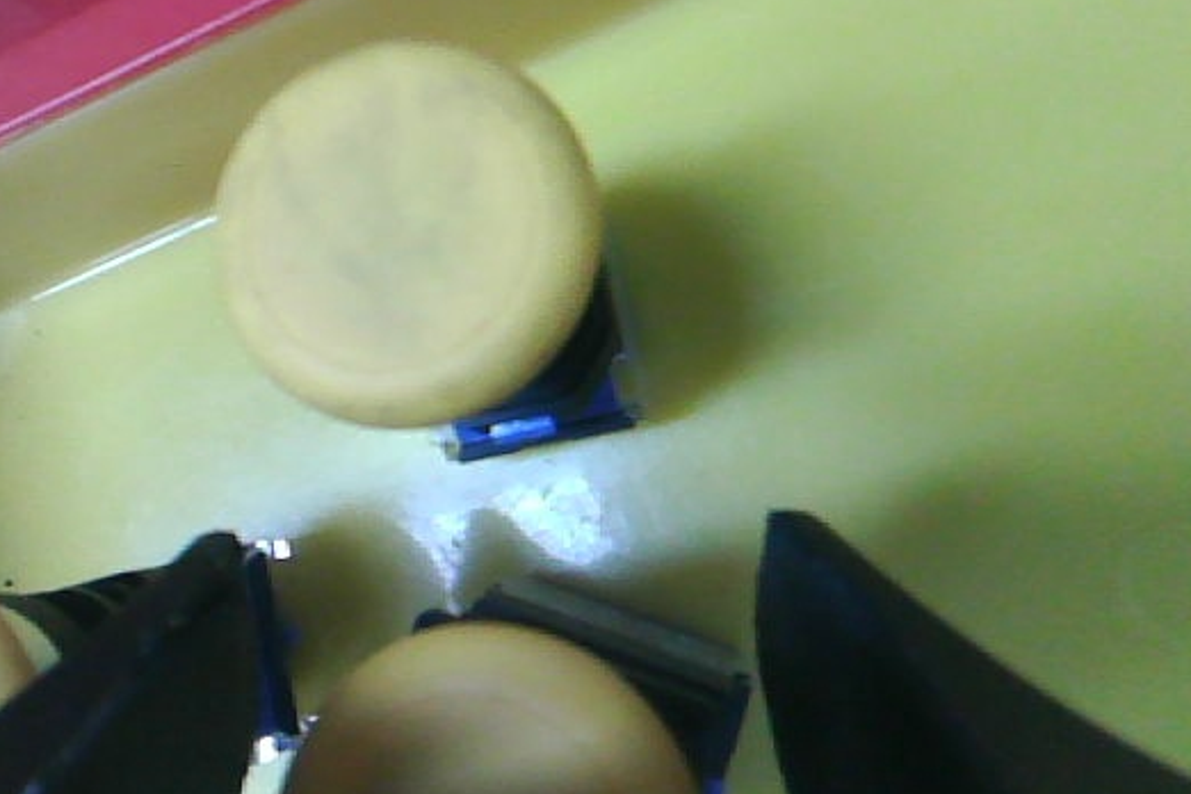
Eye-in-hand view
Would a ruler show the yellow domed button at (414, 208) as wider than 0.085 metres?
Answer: nope
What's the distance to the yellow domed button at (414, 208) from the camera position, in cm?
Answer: Its depth is about 10.5 centimetres.
